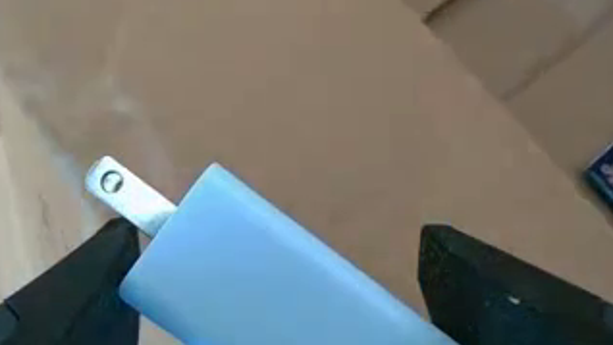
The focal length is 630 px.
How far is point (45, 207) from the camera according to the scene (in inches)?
11.44

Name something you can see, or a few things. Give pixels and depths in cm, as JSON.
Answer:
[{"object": "pale blue-white charger-like block", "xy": [297, 301], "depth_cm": 8.8}]

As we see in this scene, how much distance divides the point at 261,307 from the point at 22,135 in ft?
0.828

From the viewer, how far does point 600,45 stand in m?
0.264

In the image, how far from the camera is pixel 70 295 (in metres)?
0.073

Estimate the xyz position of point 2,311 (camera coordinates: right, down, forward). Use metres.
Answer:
(-0.035, 0.016, 0.069)

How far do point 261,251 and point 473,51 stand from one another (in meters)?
0.206

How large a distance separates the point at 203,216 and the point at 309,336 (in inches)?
0.87

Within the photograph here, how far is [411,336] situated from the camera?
0.088m

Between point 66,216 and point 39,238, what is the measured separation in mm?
17

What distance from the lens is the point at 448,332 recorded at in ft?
0.321

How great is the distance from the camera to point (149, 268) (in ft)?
0.283

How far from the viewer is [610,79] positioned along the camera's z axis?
0.261 m

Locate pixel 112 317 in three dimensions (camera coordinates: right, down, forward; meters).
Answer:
(-0.026, 0.019, 0.081)

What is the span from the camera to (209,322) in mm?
86
